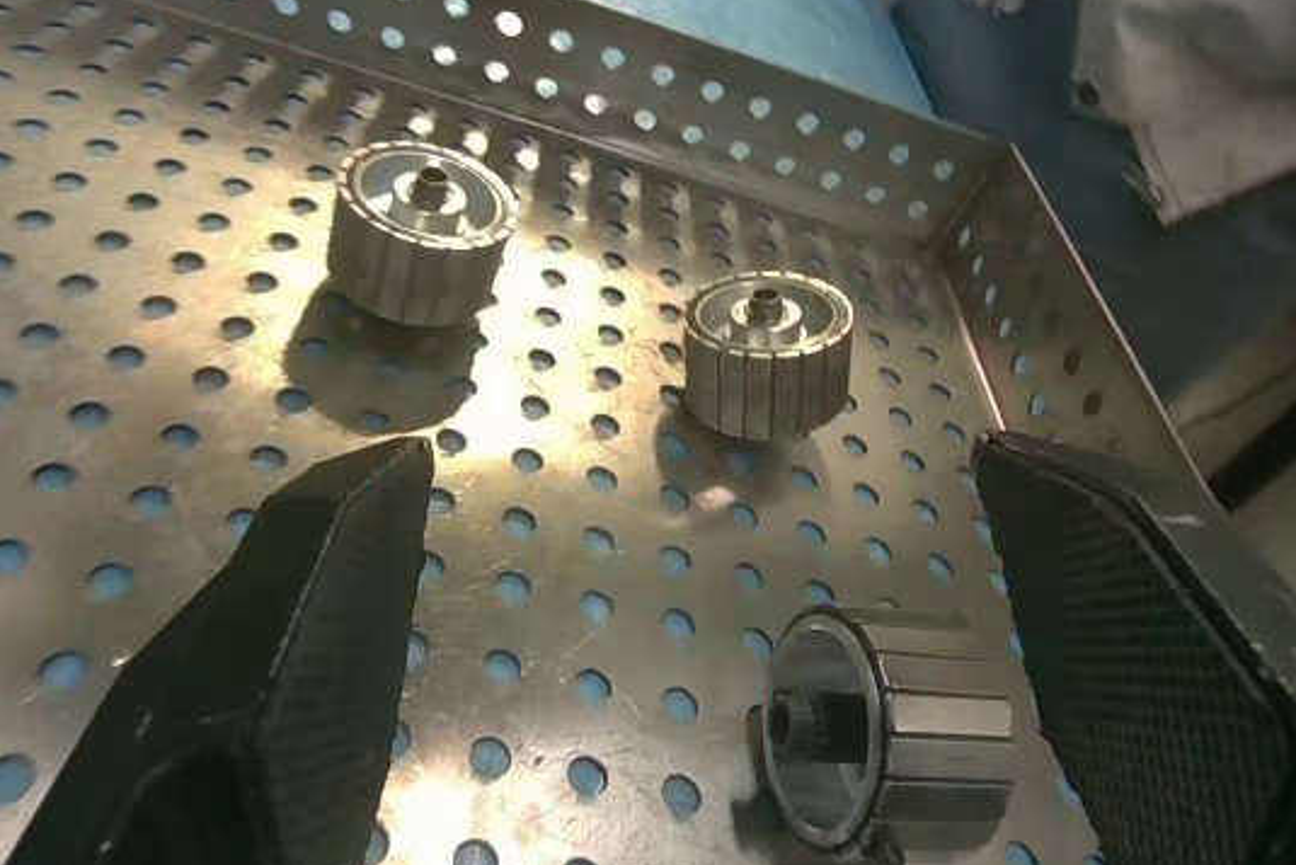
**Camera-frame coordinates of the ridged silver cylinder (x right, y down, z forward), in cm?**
(4.3, 5.4, 12.9)

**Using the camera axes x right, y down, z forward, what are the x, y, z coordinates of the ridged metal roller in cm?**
(-3.5, -3.3, 18.5)

